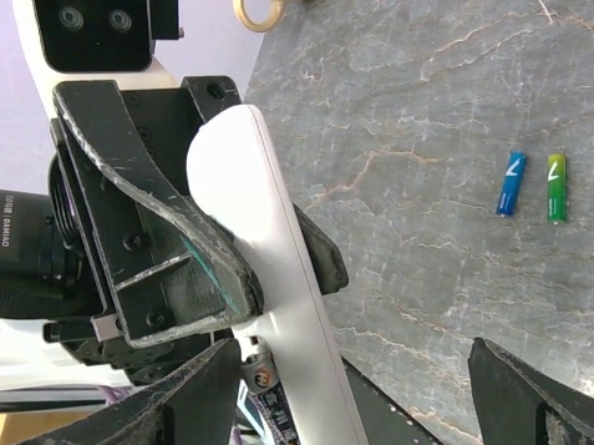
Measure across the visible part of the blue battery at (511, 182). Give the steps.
Actual size ≈ 4.4 cm
Edges: (503, 216), (520, 151)
Apparent size = √((520 − 503)² + (216 − 151)²) = 67 px
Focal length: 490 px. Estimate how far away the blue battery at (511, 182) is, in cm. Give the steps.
Distance = focal length × actual size ÷ apparent size = 490 × 4.4 ÷ 67 = 32.2 cm
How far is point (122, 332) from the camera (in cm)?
18.9
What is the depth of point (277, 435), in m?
0.154
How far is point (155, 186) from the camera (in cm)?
15.8
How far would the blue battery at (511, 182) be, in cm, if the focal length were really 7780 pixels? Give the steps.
Distance = focal length × actual size ÷ apparent size = 7780 × 4.4 ÷ 67 = 510.9 cm
